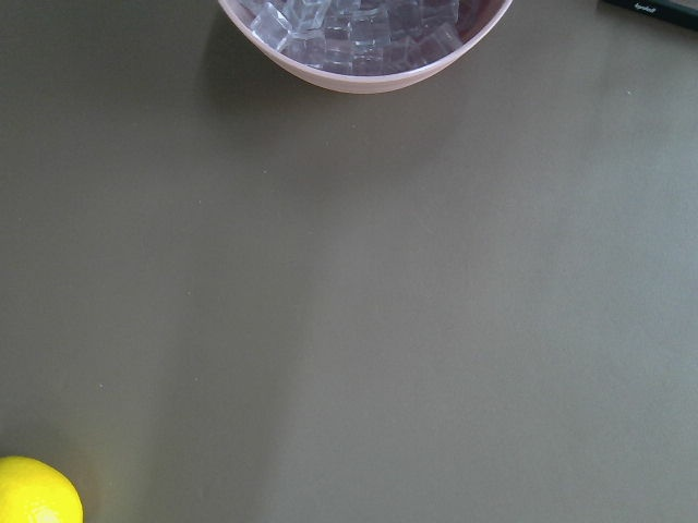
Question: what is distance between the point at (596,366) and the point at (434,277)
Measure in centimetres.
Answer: 13.9

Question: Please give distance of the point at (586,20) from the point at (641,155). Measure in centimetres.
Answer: 11.4

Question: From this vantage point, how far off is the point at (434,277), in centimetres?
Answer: 38.3

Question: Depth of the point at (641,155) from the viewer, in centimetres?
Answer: 38.6

